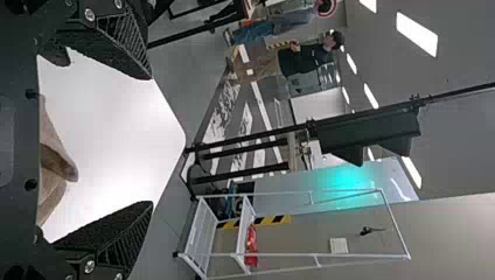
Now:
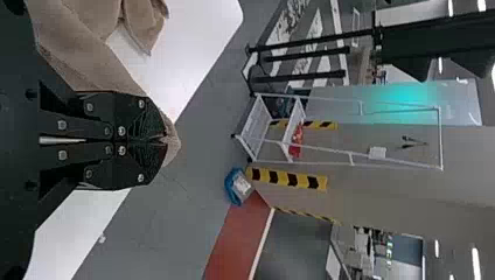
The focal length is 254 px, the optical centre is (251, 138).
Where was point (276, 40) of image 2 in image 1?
[211, 135]
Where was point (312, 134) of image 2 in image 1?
[266, 233]
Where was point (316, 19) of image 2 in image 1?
[246, 111]
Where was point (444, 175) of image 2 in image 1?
[411, 262]
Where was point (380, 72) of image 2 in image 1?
[305, 149]
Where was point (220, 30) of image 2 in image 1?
[158, 165]
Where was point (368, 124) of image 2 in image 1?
[320, 213]
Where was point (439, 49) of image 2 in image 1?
[367, 137]
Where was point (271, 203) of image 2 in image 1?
out of view
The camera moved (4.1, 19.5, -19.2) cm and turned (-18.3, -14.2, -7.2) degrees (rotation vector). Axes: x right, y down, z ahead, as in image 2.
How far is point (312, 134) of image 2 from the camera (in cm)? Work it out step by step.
Match in image 1: (266, 233)
Lens distortion: small
With the camera's turn undone = (266, 233) rotated by (18.3, 14.2, 7.2) degrees = (322, 155)
Disparity in y = 155 - 134 = 21 px
Pixels from centre = 155 - 138 = 17 px
Depth = (focal length × move down - pixels from centre × move ahead) / disparity = (254 × 19.5 - 17 × (-19.2)) / 21 = (4953 - (-326.4)) / 21 = 5279.4 / 21 = 251.4 cm
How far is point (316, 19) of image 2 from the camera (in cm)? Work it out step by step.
Match in image 1: (246, 111)
Lens distortion: small
With the camera's turn undone = (246, 111) rotated by (18.3, 14.2, 7.2) degrees = (322, 24)
Disparity in x = 322 - 316 = 6 px, too small to triangulate
Depth by eye ≈ 422.1 cm
